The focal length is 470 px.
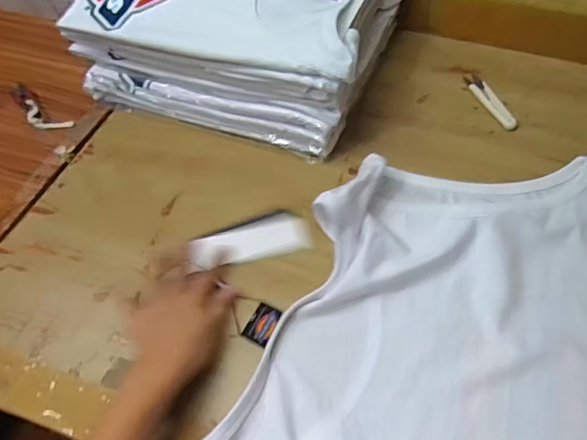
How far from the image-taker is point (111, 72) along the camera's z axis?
613 mm

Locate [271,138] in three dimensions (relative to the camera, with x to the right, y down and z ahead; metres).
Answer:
(-0.024, -0.095, 0.564)

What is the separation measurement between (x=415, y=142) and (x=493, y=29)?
20.7 centimetres

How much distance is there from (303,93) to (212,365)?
0.276 m

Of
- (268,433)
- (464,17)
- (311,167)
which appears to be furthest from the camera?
(464,17)

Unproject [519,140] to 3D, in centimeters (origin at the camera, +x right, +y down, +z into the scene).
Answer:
(26.8, -9.4, 52.9)

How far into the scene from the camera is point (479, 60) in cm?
60.2

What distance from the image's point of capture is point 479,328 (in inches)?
16.42

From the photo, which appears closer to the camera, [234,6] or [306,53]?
[306,53]

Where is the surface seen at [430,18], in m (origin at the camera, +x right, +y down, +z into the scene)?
(0.191, -0.278, 0.634)

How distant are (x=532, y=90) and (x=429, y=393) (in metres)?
0.398

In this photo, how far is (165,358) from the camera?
40.9 cm

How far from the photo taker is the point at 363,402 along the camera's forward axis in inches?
15.80

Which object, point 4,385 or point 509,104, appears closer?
point 4,385

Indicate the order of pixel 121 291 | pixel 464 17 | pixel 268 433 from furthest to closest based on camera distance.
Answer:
1. pixel 464 17
2. pixel 121 291
3. pixel 268 433

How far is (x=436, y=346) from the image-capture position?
41.6cm

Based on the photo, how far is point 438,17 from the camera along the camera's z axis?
0.629 m

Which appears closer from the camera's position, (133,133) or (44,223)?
(44,223)

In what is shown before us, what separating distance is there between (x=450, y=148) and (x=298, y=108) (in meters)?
0.187

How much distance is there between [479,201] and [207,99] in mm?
327

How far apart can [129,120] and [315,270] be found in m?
0.325

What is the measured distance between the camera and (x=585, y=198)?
469 millimetres

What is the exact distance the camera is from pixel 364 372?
41.5 cm
